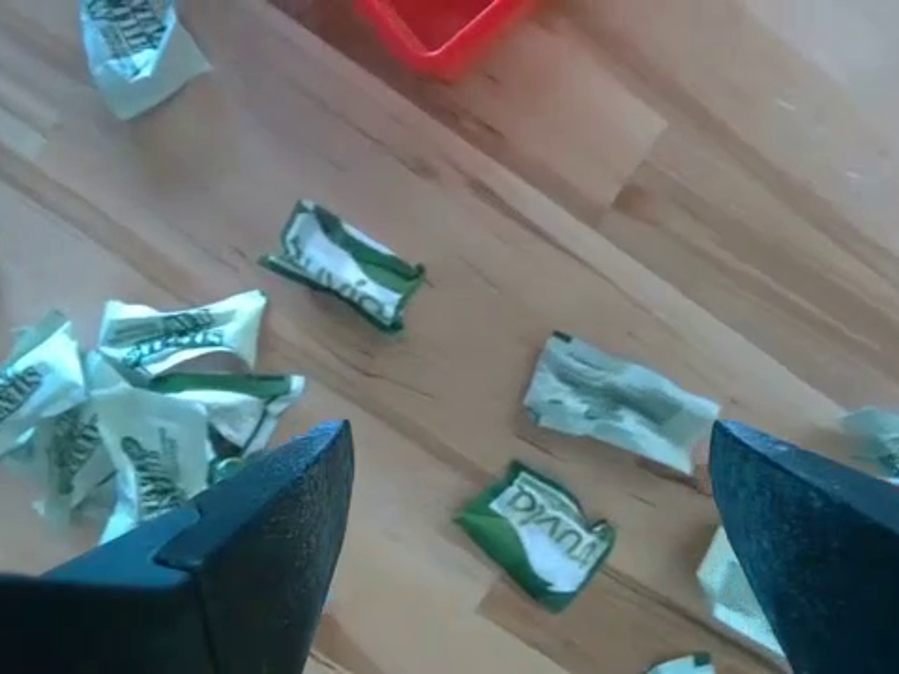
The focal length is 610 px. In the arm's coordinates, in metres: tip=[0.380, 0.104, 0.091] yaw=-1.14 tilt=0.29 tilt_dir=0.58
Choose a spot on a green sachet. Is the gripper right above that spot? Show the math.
Green sachet: pixel (523, 521)
Spot straight below the gripper: (524, 372)
Gap right in the image ~ 0.000 m
Gap up in the image ~ -0.050 m
Image right, in the arm's axes = (cos(yaw), sin(yaw)) = (cos(-1.14), sin(-1.14)) = (0.418, -0.909)
Image up, in the arm's axes = (-sin(yaw), cos(yaw)) = (0.909, 0.418)
Move = gap right * image right + gap up * image up = 0.000 * (0.418, -0.909) + (-0.050) * (0.909, 0.418) = (-0.045, -0.021) m
Target = tip + move = (0.380, 0.104) + (-0.045, -0.021) = (0.335, 0.083) m
Length of the move = sqrt((-0.045)**2 + (-0.021)**2) = 0.050 m
Lined up (within 0.02 m)? 0.050 >= 0.02, so no
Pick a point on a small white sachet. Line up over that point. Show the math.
Small white sachet: pixel (154, 339)
Spot straight below the gripper: (524, 372)
Gap right in the image ~ -0.119 m
Gap up in the image ~ 0.012 m
Image right, in the arm's axes = (cos(yaw), sin(yaw)) = (cos(-1.14), sin(-1.14)) = (0.418, -0.909)
Image up, in the arm's axes = (-sin(yaw), cos(yaw)) = (0.909, 0.418)
Move = gap right * image right + gap up * image up = -0.119 * (0.418, -0.909) + 0.012 * (0.909, 0.418) = (-0.039, 0.113) m
Target = tip + move = (0.380, 0.104) + (-0.039, 0.113) = (0.341, 0.217) m
Length of the move = sqrt((-0.039)**2 + 0.113**2) = 0.120 m
Lined up to begin with (within 0.02 m)? 0.120 >= 0.02, so no
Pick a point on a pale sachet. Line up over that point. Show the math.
Pale sachet: pixel (604, 399)
Spot straight below the gripper: (524, 372)
Gap right in the image ~ 0.027 m
Gap up in the image ~ -0.008 m
Image right, in the arm's axes = (cos(yaw), sin(yaw)) = (cos(-1.14), sin(-1.14)) = (0.418, -0.909)
Image up, in the arm's axes = (-sin(yaw), cos(yaw)) = (0.909, 0.418)
Move = gap right * image right + gap up * image up = 0.027 * (0.418, -0.909) + (-0.008) * (0.909, 0.418) = (0.004, -0.028) m
Target = tip + move = (0.380, 0.104) + (0.004, -0.028) = (0.384, 0.076) m
Length of the move = sqrt(0.004**2 + (-0.028)**2) = 0.028 m
Lined up to begin with (within 0.02 m)? 0.028 >= 0.02, so no
